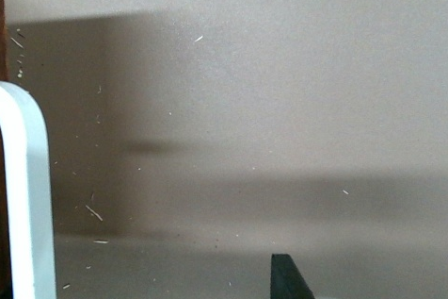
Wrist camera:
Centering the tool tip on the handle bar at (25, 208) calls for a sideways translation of 3.7 centimeters to the left.
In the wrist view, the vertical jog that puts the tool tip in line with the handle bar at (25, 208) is 4.4 centimeters up.
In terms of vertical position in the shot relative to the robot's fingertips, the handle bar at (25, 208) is further up.
